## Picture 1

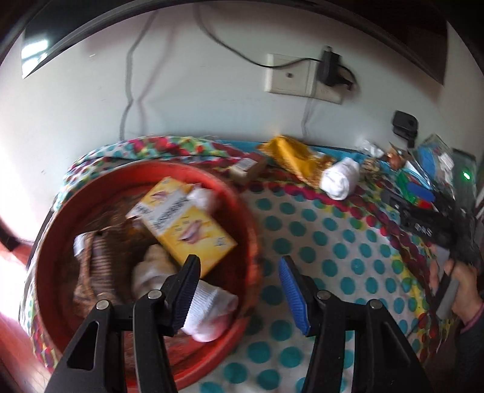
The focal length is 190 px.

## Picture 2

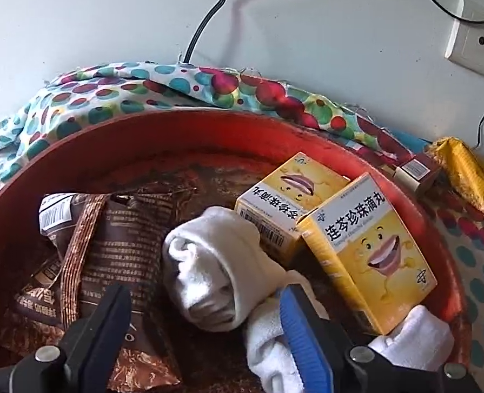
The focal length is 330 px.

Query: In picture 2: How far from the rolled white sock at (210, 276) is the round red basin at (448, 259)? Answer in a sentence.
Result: It comes to 16.6 cm.
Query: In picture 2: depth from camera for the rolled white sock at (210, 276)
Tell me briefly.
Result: Somewhere near 15.2 cm.
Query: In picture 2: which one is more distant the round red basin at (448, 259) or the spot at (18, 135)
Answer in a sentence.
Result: My answer is the spot at (18, 135).
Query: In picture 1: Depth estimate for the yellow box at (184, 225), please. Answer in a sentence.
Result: It's 17.9 cm away.
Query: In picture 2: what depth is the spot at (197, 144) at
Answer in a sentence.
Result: Its depth is about 30.6 cm.
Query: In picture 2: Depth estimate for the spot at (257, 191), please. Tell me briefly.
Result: Approximately 23.1 cm.
